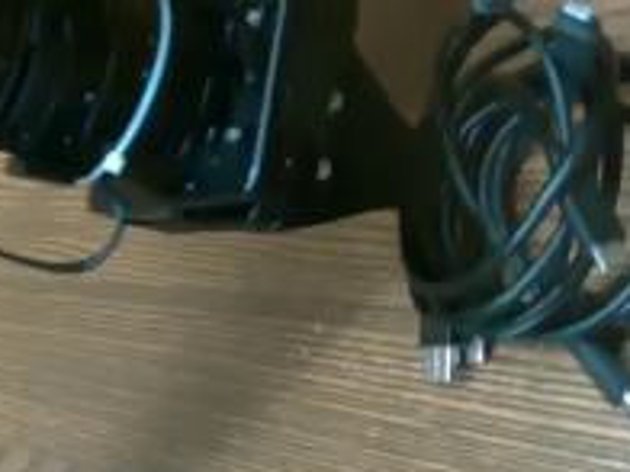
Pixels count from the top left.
From the surface at (432, 232) to the surface at (65, 30) it is 152 millimeters.
Between the surface at (117, 59) and the surface at (531, 8), the one more in the foreground is the surface at (117, 59).
In the real scene, the surface at (454, 412) and the surface at (342, 271) are separated by 75 millimeters, point to point.
Measured from the camera, the closer of the surface at (432, 232) and the surface at (65, 30) is the surface at (65, 30).
